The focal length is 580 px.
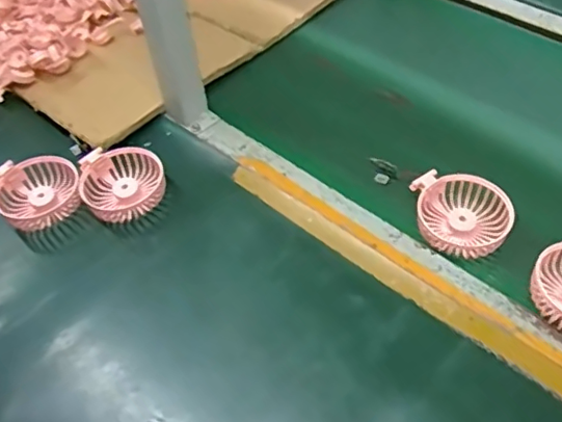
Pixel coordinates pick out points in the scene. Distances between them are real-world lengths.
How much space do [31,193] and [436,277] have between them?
0.441 m

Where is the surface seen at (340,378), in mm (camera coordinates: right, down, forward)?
(51, 145, 503)

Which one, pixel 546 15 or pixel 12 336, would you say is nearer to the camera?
pixel 12 336

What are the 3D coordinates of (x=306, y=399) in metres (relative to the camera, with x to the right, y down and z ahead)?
(0.022, 0.160, 0.492)

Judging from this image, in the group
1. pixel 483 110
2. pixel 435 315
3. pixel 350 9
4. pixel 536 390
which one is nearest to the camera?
pixel 536 390

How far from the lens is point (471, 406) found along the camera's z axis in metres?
0.470

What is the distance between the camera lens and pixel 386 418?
18.73 inches

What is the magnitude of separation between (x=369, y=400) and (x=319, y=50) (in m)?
0.498

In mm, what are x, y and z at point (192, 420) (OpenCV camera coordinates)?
(-74, 176, 489)

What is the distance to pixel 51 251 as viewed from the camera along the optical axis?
612mm

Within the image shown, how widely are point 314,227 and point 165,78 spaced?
0.259m

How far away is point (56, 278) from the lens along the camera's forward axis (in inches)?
22.86

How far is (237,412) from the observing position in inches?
19.32

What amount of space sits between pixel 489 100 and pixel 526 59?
0.065m

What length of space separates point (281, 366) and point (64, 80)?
484mm

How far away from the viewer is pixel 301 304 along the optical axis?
54.8 cm

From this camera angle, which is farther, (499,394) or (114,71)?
(114,71)

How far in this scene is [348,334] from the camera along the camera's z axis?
20.83 inches

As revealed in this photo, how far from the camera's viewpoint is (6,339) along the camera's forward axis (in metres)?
0.539

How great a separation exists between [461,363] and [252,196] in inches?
10.67

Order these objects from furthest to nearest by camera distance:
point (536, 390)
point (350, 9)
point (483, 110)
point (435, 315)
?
point (350, 9), point (483, 110), point (435, 315), point (536, 390)

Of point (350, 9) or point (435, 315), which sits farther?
point (350, 9)

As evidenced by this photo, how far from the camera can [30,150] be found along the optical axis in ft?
2.269
